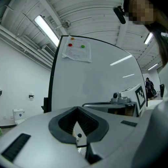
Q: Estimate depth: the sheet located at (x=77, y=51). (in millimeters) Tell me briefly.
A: The sheet located at (x=77, y=51) has a depth from the camera of 322 millimeters.
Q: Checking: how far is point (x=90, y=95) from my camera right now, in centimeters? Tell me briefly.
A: From the lens, point (x=90, y=95) is about 27.3 centimeters away.
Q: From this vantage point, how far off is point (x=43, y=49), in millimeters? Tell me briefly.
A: Along the camera's viewing axis, point (x=43, y=49) is 1167 millimeters out.
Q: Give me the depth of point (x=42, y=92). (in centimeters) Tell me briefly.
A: Point (x=42, y=92) is at a depth of 179.3 centimeters.
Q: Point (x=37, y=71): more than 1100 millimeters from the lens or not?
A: yes
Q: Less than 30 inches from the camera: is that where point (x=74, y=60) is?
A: yes
